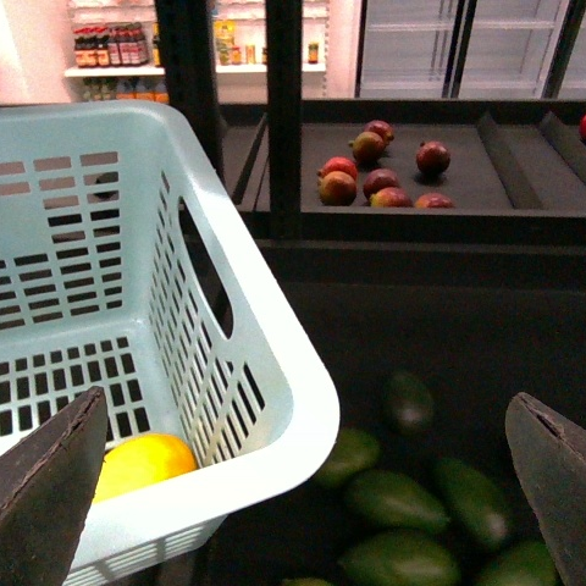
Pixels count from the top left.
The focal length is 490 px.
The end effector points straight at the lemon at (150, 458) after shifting 7.8 cm left and 15.8 cm down.
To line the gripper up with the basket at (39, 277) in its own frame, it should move 19.9 cm left and 11.8 cm down.
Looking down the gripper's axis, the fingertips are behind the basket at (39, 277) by 28.4 cm.
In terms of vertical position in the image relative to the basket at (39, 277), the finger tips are further down.
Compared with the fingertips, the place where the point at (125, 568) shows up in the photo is lower.
